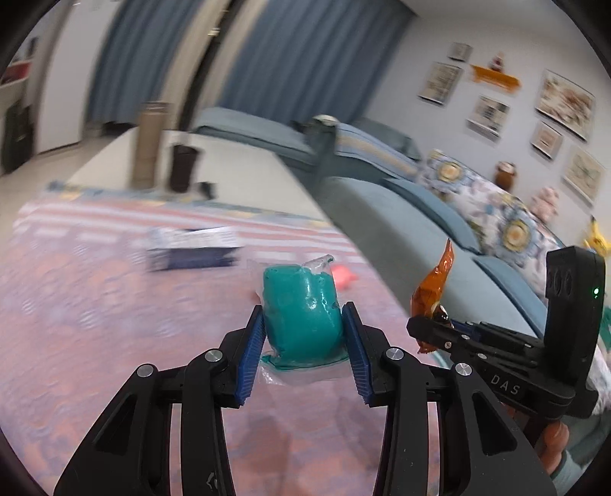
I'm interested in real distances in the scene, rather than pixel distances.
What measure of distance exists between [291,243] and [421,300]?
311 millimetres

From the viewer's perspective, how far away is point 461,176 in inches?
43.43

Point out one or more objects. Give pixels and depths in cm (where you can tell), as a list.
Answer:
- blue sofa (420, 214): 105.1 cm
- patterned tablecloth (96, 324)

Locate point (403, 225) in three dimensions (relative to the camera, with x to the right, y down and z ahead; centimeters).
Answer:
(37.7, -10.4, 84.9)

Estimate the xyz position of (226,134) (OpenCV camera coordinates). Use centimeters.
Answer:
(-39.2, -57.9, 100.6)

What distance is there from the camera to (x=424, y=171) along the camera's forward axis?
1314 mm

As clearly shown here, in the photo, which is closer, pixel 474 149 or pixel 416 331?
pixel 416 331

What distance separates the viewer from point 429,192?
3.778ft

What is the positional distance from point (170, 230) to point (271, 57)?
214.8 centimetres

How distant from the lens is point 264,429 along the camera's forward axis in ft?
0.56

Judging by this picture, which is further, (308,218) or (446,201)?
(446,201)

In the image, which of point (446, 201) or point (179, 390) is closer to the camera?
point (179, 390)

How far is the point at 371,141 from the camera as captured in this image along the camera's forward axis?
1.18m

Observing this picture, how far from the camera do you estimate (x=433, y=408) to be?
0.24m

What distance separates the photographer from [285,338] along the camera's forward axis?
104 mm

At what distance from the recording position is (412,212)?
1009 mm

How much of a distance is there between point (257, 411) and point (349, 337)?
15.9 centimetres

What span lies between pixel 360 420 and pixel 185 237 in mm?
323
